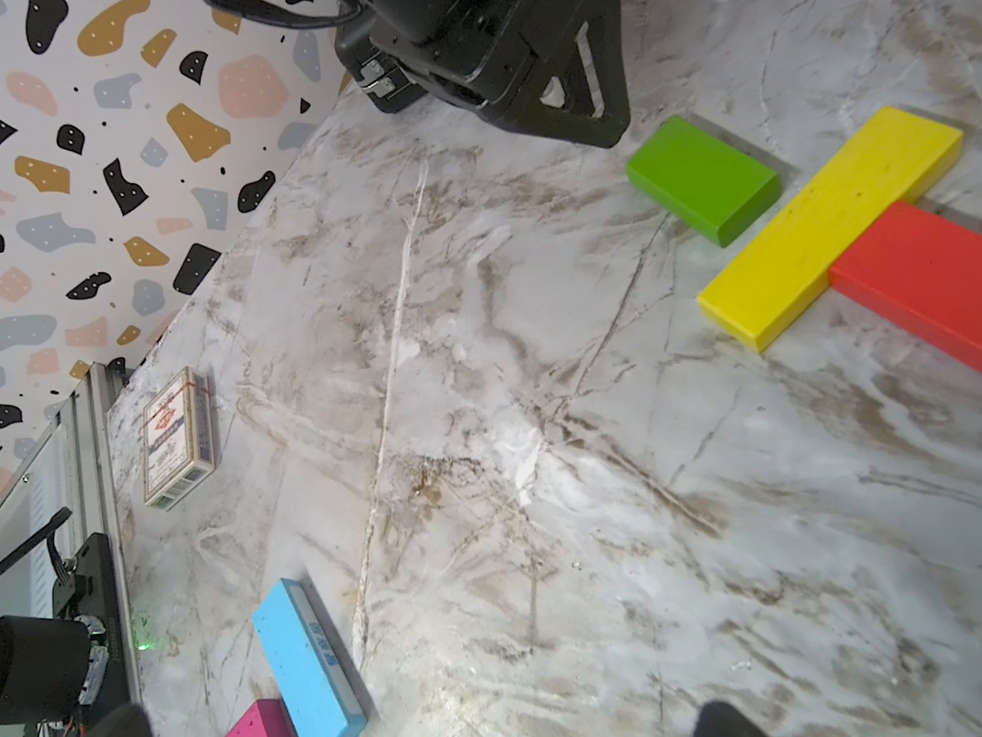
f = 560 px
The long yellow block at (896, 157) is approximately 27 millimetres in width.
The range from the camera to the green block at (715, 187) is 231 millimetres.
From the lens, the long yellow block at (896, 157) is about 195 millimetres away.
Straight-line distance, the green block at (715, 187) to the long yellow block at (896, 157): 58 millimetres.
